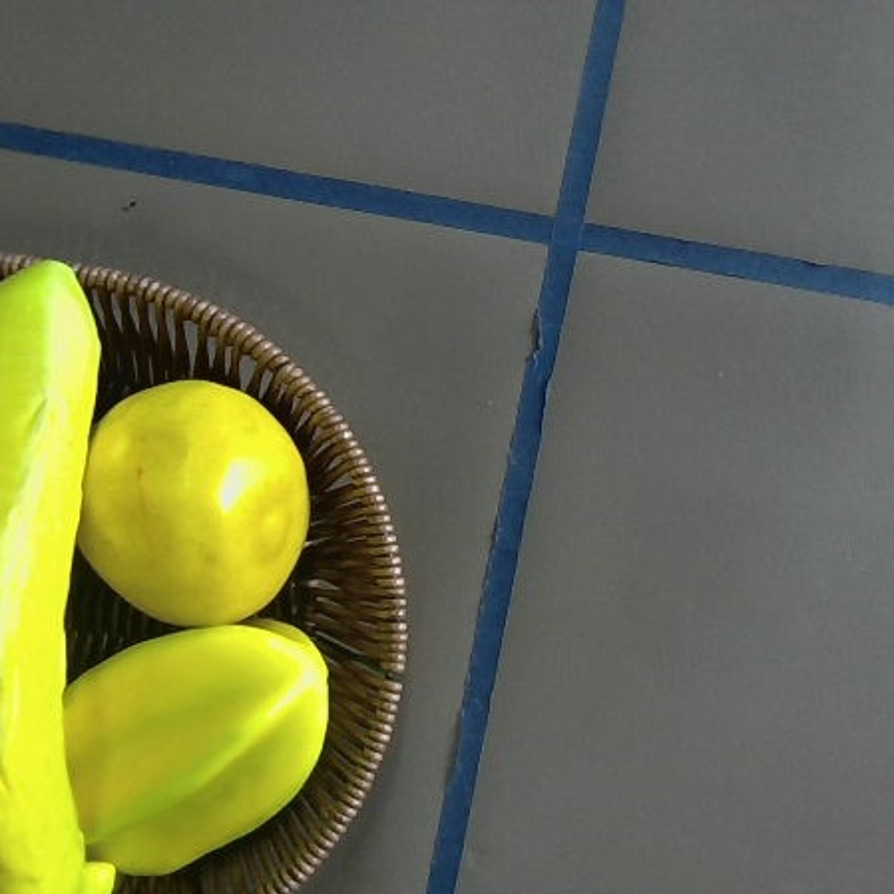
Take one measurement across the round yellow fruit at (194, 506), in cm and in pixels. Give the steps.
Physical span ≈ 7.1 cm
Edge pixels: (194, 381), (194, 626)
Span in pixels = 626 - 381 = 245 px
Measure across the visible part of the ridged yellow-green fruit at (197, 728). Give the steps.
Physical span ≈ 6.3 cm
Edge pixels: (177, 634), (223, 844)
Span in pixels = √((223 - 177)² + (844 - 634)²) = 215 px
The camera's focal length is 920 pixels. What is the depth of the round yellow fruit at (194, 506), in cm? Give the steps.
Depth = focal length · physical span / span in pixels = 920 · 7.1 / 245 = 26.7 cm
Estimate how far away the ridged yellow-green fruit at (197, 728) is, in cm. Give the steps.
Depth = focal length · physical span / span in pixels = 920 · 6.3 / 215 = 27.0 cm
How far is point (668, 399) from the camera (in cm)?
33.1
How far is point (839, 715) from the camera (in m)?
0.330
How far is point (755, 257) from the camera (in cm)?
33.0
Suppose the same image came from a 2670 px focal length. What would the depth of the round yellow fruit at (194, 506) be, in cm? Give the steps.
Depth = focal length · physical span / span in pixels = 2670 · 7.1 / 245 = 77.4 cm
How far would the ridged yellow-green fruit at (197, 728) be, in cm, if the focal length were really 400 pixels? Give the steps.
Depth = focal length · physical span / span in pixels = 400 · 6.3 / 215 = 11.7 cm
